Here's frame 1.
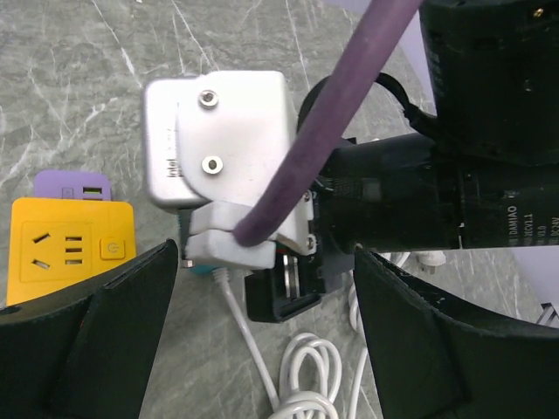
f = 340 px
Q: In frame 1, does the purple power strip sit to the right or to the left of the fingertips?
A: Left.
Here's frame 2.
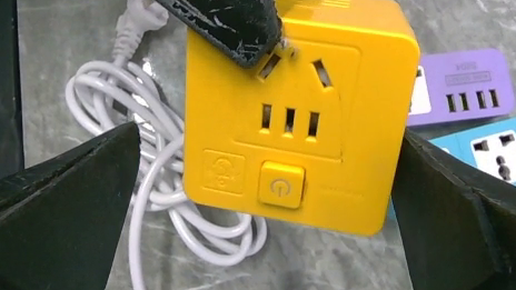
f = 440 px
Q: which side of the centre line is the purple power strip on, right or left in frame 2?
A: Right.
